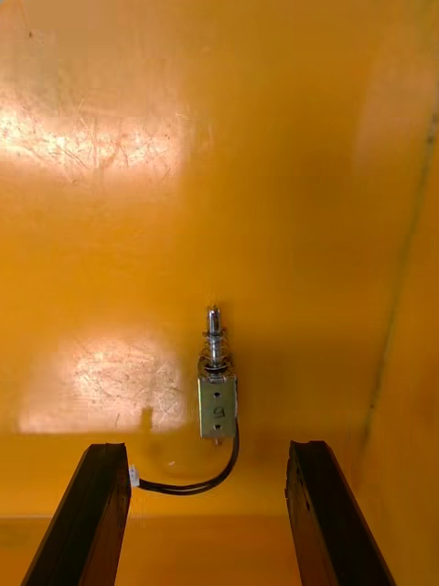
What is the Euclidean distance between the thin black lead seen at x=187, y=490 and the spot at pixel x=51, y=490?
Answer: Best guess: 6.4cm.
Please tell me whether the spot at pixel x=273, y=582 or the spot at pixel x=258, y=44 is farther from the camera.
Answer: The spot at pixel x=273, y=582 is farther.
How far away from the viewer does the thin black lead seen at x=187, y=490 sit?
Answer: The camera is 16.8cm from the thin black lead seen at x=187, y=490.
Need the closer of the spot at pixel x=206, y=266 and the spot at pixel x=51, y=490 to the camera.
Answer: The closer one is the spot at pixel x=206, y=266.
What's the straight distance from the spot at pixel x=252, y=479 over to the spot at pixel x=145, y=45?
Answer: It comes to 17.8cm.
